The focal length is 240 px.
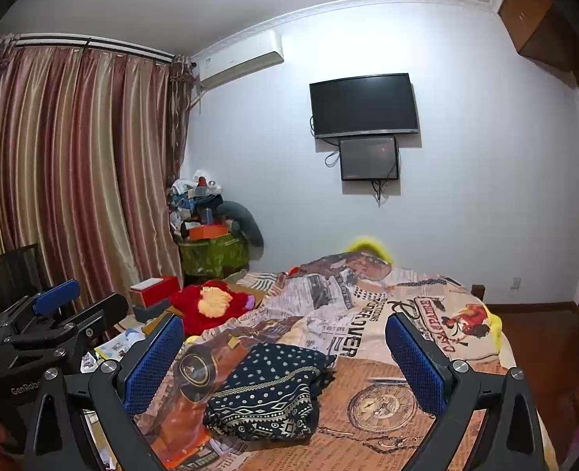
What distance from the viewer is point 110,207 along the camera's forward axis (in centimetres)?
141.6

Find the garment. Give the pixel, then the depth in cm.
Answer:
[266,391], 36.1 cm

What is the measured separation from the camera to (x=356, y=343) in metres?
0.550

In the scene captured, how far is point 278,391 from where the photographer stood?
1.166 ft

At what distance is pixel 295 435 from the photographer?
0.255m

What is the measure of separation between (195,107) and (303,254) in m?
1.843

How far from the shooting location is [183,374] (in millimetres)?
438

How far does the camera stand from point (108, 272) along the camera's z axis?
1.336 metres

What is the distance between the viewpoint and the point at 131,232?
1.611 m

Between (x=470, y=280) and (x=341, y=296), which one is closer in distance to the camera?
(x=341, y=296)

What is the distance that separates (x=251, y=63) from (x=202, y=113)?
72.7 centimetres

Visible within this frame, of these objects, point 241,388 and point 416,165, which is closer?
point 241,388

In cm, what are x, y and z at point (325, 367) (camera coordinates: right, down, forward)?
(7.6, 27.4, 44.5)

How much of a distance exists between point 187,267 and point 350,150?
60.77 inches

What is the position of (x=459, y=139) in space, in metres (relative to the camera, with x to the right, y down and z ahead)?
(1.152, -0.659, 1.237)

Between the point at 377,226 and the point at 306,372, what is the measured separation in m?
1.415

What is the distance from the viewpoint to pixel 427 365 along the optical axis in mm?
73

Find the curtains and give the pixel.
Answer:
(66,175)

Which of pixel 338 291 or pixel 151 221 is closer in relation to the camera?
pixel 338 291
